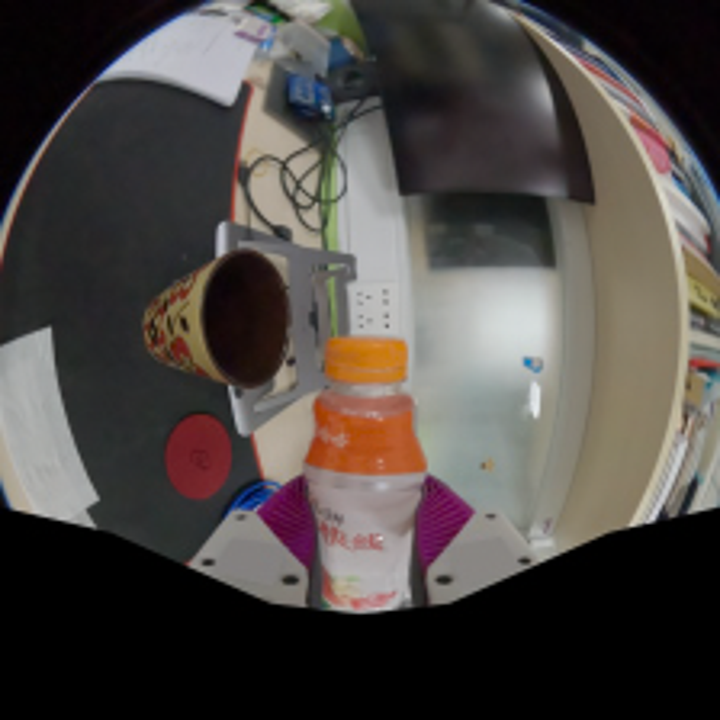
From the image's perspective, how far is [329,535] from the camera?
0.103m

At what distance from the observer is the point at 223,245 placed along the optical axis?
24.7cm

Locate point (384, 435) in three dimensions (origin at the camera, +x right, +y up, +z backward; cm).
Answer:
(0.8, -2.9, -10.1)

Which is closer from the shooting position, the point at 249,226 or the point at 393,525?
the point at 393,525

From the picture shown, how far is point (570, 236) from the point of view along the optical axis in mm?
329

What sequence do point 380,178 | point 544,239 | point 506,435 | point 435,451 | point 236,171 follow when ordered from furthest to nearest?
point 435,451 → point 506,435 → point 380,178 → point 544,239 → point 236,171

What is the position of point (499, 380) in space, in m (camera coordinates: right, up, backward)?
(0.232, -0.038, -0.433)

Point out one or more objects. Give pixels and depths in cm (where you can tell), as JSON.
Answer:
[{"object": "dark mat", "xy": [114, 226]}, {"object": "dark monitor", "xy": [467, 98]}, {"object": "white tabletop", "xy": [483, 355], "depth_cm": 43.8}, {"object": "tipped paper cup", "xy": [220, 323], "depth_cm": 22.1}, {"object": "orange-capped juice bottle", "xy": [364, 483], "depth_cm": 9.6}]

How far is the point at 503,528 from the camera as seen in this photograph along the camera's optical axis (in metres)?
0.077

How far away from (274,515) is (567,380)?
47.3 cm

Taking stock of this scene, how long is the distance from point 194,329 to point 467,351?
1.359 ft

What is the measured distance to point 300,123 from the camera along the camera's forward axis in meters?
0.349

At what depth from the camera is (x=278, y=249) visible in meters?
0.302

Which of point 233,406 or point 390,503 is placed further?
point 233,406

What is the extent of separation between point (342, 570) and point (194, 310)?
0.150 meters

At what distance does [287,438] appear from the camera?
1.227 feet

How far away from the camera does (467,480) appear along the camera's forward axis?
18.80 inches

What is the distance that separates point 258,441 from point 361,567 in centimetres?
24.9
